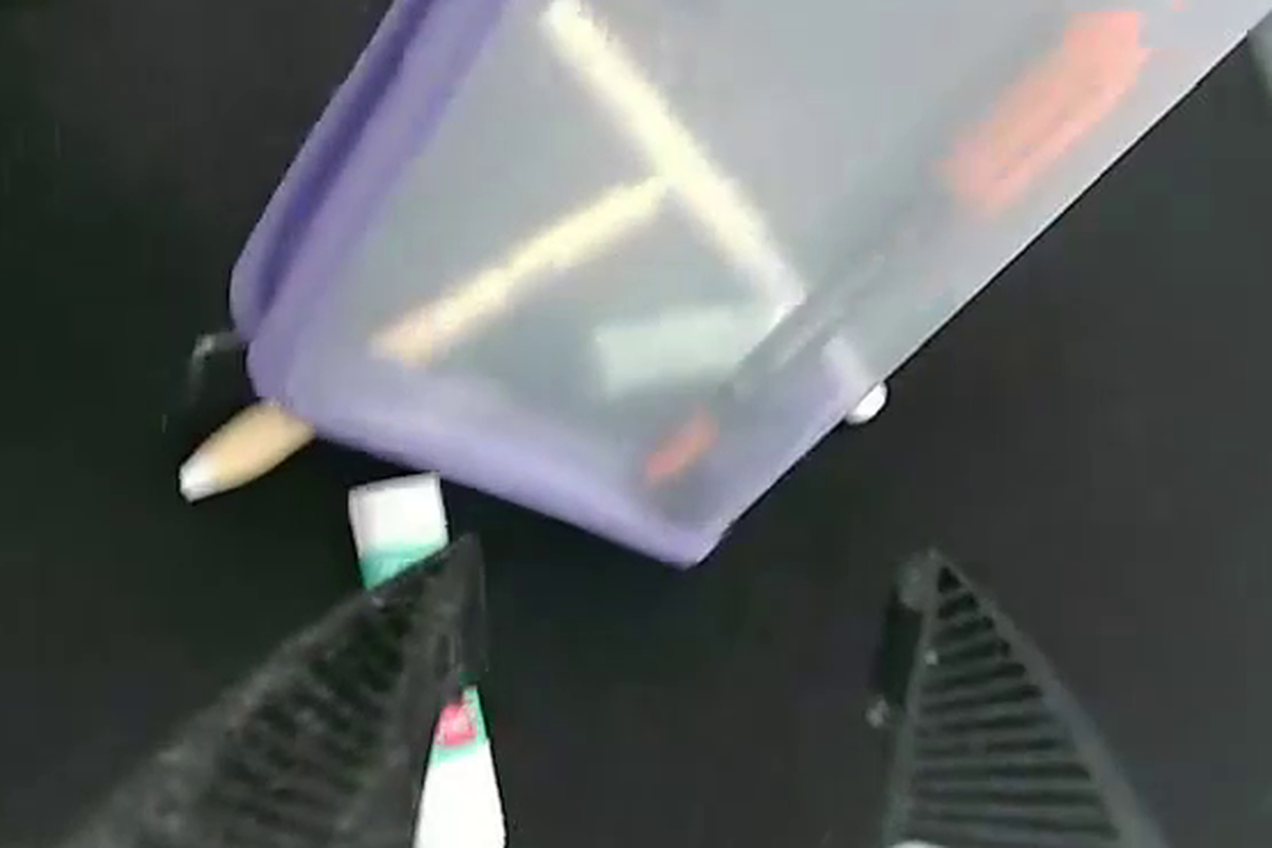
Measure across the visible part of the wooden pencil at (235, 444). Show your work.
True size ~ 1.3 cm
Edge pixels: (222, 426), (258, 477)
Size in the image = sqrt((258 - 222)**2 + (477 - 426)**2) = 62 px
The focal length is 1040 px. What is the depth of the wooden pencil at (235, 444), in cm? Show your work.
Depth = focal length * true size / size in the image = 1040 * 1.3 / 62 = 21.8 cm
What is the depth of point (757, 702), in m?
0.28
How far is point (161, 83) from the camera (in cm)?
23.3
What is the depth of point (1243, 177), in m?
0.41
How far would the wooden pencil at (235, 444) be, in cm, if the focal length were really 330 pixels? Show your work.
Depth = focal length * true size / size in the image = 330 * 1.3 / 62 = 6.9 cm
